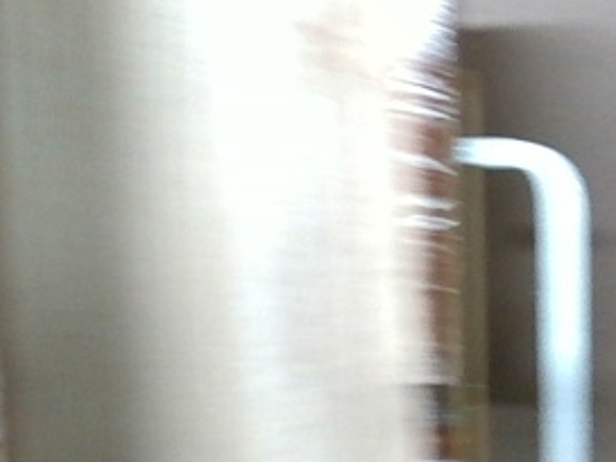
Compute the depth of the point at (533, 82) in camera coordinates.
The distance between the lens and the point at (533, 82) is 37.9 centimetres.
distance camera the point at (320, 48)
The image puts the point at (320, 48) at a depth of 26.6 centimetres.
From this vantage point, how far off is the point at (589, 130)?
The distance between the lens and the point at (589, 130) is 37.3 centimetres.
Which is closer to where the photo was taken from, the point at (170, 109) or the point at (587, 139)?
Of the point at (170, 109) and the point at (587, 139), the one in front from the camera's view is the point at (170, 109).
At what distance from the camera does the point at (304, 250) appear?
The point at (304, 250) has a depth from the camera of 27.2 centimetres.
